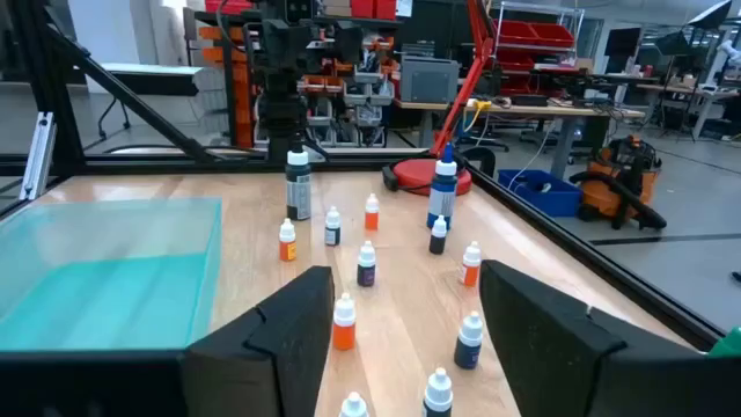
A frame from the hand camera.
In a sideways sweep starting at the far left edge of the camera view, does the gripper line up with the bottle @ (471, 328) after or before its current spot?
After
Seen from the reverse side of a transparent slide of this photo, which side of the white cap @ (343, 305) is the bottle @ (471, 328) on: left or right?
Left
